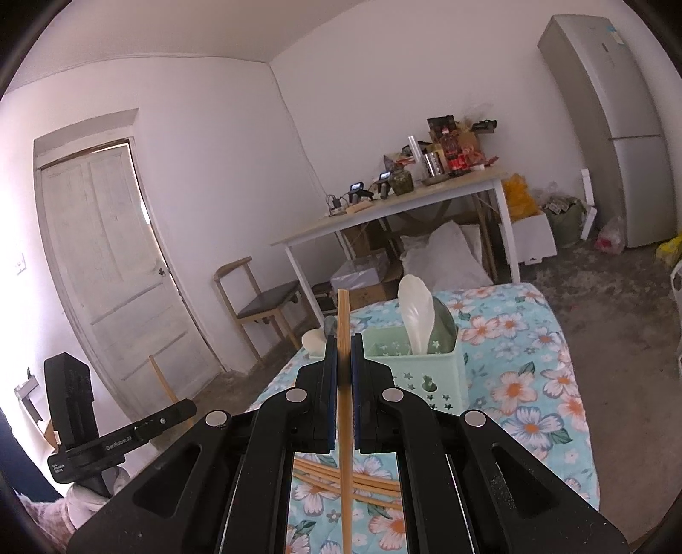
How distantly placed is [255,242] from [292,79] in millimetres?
1867

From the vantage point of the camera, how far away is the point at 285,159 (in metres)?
2.231

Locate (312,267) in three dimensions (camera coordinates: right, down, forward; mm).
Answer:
(-315, -110, 2294)

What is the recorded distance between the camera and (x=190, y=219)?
4.826ft

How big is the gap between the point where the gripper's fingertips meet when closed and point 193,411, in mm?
183

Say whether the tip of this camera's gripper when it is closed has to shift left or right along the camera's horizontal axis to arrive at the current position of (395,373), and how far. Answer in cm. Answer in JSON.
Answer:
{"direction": "right", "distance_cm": 4.7}

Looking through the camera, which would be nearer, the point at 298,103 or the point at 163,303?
the point at 163,303

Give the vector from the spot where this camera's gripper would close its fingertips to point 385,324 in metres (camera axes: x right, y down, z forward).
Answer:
(0.077, 0.058, 0.416)

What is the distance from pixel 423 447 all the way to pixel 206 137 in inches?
87.01

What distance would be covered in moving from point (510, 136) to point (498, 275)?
1088 mm

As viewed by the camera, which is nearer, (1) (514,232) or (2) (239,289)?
(1) (514,232)

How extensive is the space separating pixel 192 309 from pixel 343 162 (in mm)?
1822

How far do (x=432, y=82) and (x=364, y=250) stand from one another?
152.1cm

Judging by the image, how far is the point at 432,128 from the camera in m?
1.513

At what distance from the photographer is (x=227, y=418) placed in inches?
2.47

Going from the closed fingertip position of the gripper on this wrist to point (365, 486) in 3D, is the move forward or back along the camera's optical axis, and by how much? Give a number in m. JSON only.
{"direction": "forward", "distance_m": 0.106}

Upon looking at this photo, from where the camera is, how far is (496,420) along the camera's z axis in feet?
0.812

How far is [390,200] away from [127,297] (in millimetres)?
1672

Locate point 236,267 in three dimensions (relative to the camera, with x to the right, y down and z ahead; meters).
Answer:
(-0.769, -0.086, 1.691)

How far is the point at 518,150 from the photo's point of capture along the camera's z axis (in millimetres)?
1492

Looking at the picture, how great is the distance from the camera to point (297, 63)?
2.009 metres

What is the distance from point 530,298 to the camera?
424 millimetres

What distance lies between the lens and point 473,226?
1391mm

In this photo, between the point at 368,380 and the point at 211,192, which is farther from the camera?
the point at 211,192

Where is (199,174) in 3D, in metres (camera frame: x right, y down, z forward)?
(-1.062, -0.756, 1.535)

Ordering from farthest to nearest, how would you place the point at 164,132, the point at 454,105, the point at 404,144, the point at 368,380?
the point at 404,144
the point at 454,105
the point at 164,132
the point at 368,380

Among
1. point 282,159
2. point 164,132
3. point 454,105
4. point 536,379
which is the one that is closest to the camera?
point 536,379
